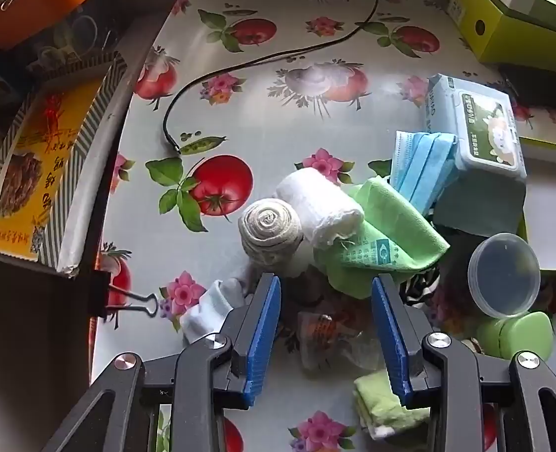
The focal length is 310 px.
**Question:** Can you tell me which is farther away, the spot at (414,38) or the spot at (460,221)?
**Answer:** the spot at (414,38)

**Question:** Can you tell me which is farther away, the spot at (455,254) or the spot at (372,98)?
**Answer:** the spot at (372,98)

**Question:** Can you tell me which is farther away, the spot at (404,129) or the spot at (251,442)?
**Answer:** the spot at (404,129)

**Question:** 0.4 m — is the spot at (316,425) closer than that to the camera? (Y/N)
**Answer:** Y

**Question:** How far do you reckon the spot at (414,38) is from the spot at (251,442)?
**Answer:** 0.542 m

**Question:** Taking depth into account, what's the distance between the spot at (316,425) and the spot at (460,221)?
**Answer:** 0.224 m

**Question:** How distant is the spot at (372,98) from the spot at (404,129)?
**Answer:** 0.055 m

